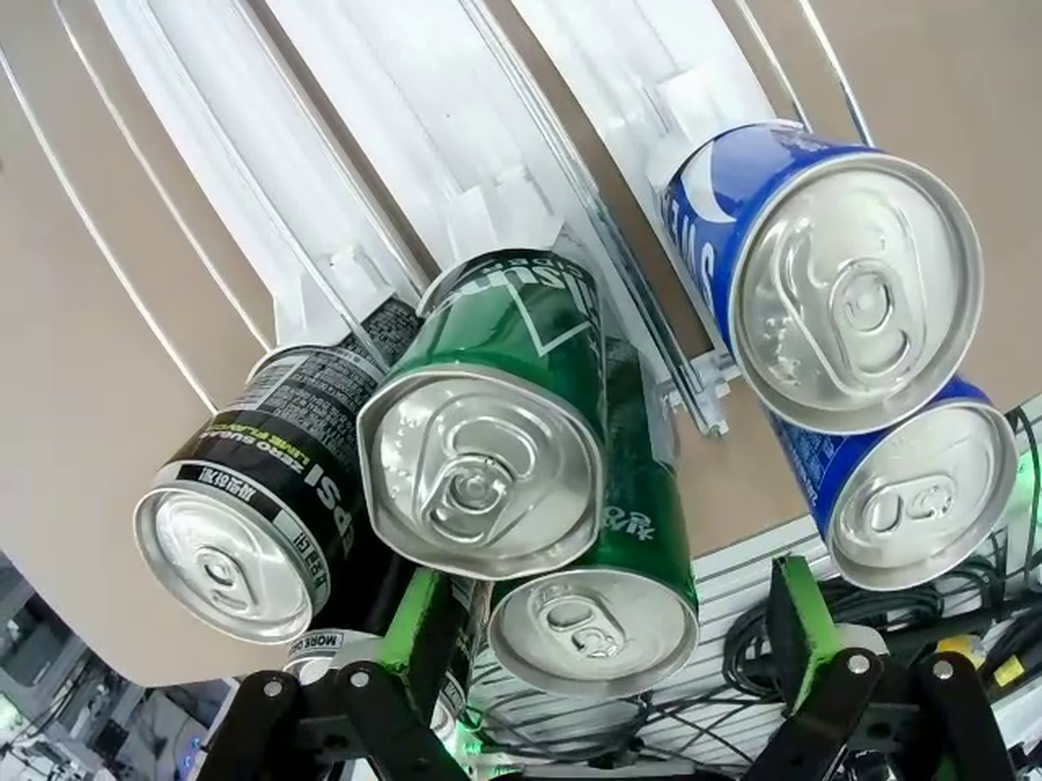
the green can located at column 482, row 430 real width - 4.6cm
